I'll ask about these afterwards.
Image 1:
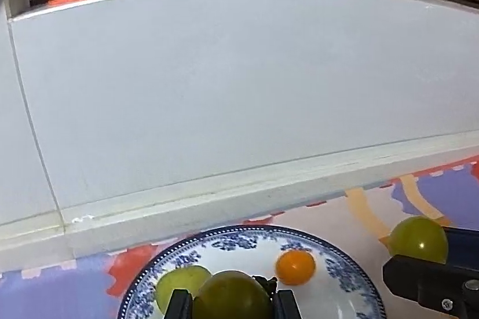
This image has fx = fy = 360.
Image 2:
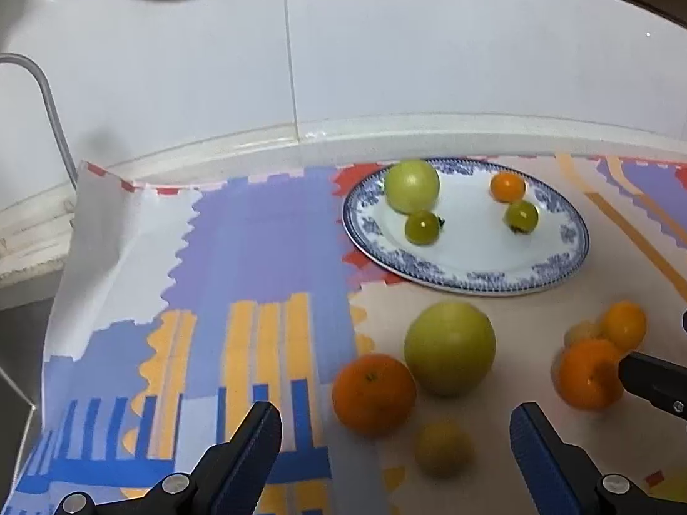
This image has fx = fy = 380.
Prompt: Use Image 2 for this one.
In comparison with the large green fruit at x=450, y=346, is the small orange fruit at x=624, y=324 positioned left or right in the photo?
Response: Right

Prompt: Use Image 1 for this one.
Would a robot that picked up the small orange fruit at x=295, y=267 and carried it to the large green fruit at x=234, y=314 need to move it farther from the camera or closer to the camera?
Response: Closer

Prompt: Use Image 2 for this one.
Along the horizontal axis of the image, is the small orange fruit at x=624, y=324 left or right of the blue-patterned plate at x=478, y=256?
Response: Right

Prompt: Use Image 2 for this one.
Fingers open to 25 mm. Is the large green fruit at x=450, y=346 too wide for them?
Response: Yes

